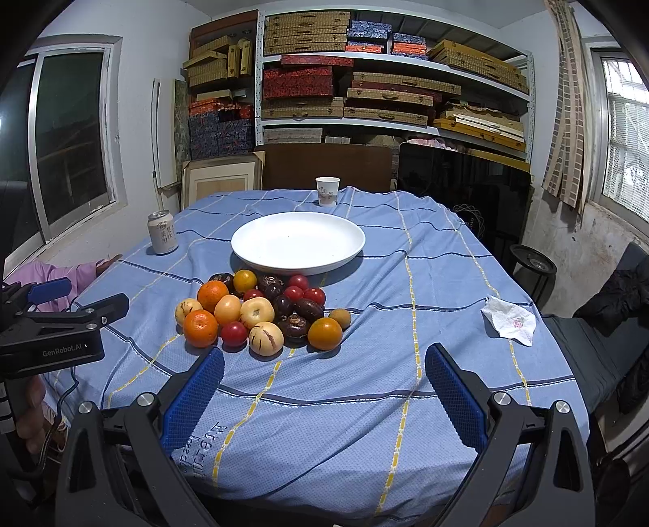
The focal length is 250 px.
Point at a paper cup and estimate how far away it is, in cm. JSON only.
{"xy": [327, 185], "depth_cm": 69.5}
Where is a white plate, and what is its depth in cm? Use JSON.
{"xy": [307, 244], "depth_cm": 50.0}
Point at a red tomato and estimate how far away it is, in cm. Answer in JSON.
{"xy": [233, 333], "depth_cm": 27.1}
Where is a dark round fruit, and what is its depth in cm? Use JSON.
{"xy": [305, 308], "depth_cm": 30.1}
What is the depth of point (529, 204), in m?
1.285
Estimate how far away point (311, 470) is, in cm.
15.3
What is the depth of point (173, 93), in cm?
115.8
